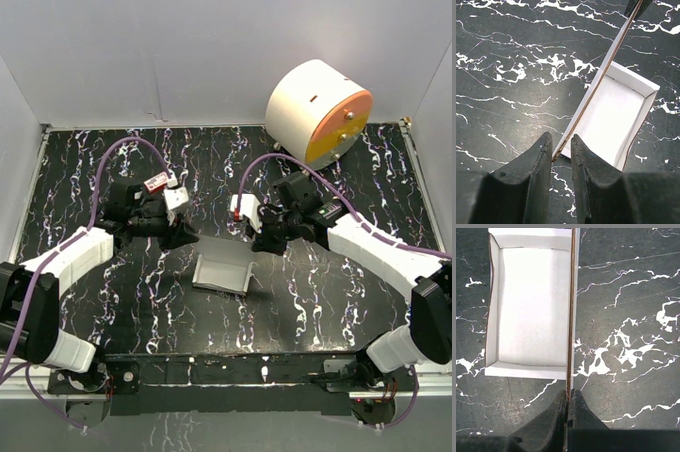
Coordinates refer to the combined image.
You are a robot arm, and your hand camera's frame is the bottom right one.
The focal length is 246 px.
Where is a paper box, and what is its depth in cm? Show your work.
Position in the image: (531, 313)
Edges: (490, 301), (568, 304)
Size in pixels = sqrt((568 - 490)^2 + (304 - 301)^2) = 78 px
True size: about 7.5 cm
Depth = focal length * true size / size in pixels = 246 * 7.5 / 78 = 23.7 cm
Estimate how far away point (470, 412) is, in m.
0.252
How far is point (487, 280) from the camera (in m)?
0.241
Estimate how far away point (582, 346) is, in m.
0.252
